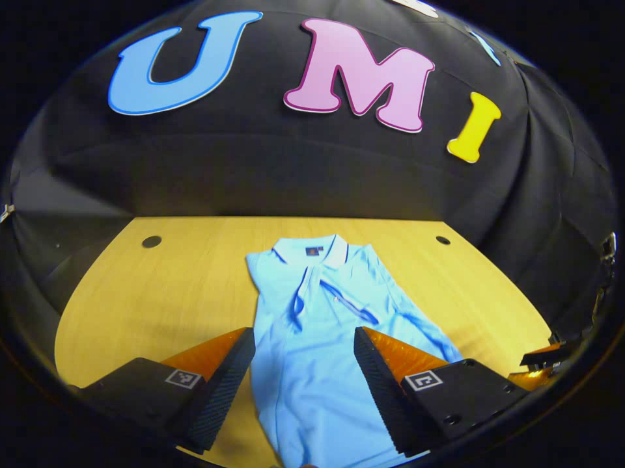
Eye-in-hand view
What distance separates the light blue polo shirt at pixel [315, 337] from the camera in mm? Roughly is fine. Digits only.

260

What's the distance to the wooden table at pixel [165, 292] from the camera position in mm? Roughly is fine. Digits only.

281

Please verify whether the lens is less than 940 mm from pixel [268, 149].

yes

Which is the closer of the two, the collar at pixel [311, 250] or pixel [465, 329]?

pixel [465, 329]

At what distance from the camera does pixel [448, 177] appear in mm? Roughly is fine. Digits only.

552

